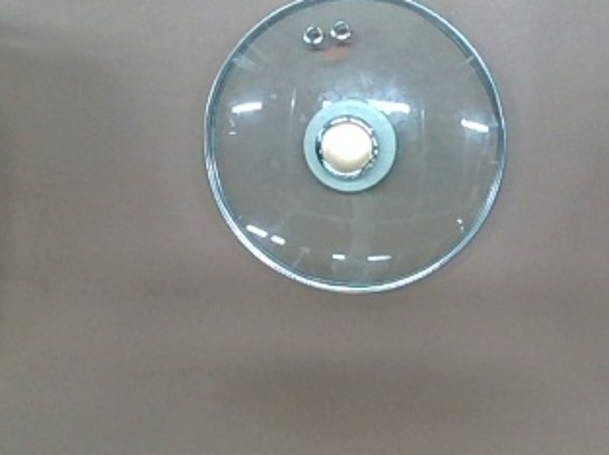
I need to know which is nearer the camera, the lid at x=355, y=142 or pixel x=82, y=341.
lid at x=355, y=142
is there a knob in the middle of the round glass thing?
yes, there's a round knob at its center.
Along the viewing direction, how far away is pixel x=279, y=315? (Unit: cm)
63.2
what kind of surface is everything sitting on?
it's a plain, flat-looking brownish surface.
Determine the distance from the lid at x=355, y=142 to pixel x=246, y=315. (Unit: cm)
17.6
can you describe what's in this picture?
a round, clear glass lid with a shiny metal rim is lying on a plain brownish surface. it has a knob in the middle with a pale top and a light teal ring around it, and bright reflections show on the glass. the rest of the surface is empty.
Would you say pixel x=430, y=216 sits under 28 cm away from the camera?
no
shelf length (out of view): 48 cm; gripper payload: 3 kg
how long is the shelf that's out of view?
the shelf is listed as 48 cm long.
